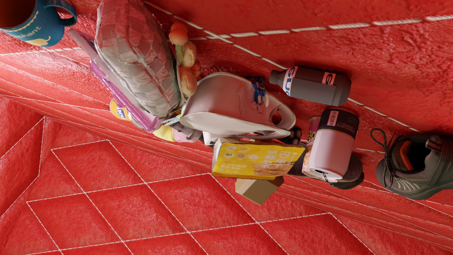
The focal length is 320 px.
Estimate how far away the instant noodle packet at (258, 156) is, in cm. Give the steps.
Edge pixels: (212, 153), (296, 161)
Actual size parallel to the image plane ≈ 18.3 cm
Size in pixels = √((296 - 212)² + (161 - 153)²) = 84 px
Depth = focal length × actual size / size in pixels = 320 × 18.3 / 84 = 69.7 cm
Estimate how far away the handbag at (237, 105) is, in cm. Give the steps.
Edge pixels: (189, 97), (294, 125)
Actual size parallel to the image plane ≈ 20.6 cm
Size in pixels = √((294 - 189)² + (125 - 97)²) = 109 px
Depth = focal length × actual size / size in pixels = 320 × 20.6 / 109 = 60.5 cm
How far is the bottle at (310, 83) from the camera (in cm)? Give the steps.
Edge pixels: (269, 76), (349, 92)
Actual size parallel to the image plane ≈ 11.5 cm
Size in pixels = √((349 - 269)² + (92 - 76)²) = 82 px
Depth = focal length × actual size / size in pixels = 320 × 11.5 / 82 = 44.9 cm
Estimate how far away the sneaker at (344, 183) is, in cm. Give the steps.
Edge pixels: (287, 172), (364, 176)
Actual size parallel to the image plane ≈ 20.3 cm
Size in pixels = √((364 - 287)² + (176 - 172)²) = 77 px
Depth = focal length × actual size / size in pixels = 320 × 20.3 / 77 = 84.4 cm
